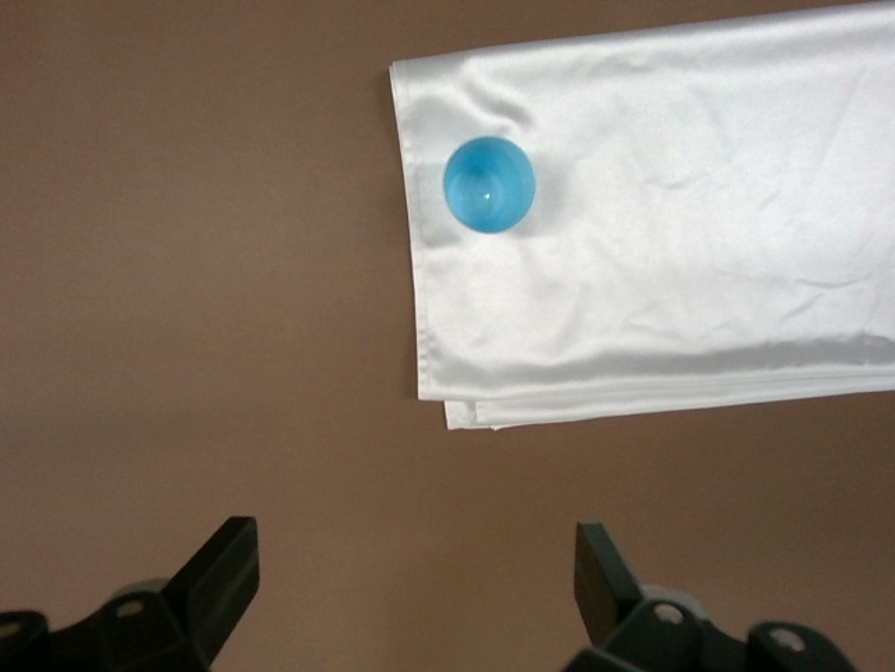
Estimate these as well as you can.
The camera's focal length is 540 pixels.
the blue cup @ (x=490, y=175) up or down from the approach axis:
up
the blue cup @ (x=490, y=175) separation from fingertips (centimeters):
32.2
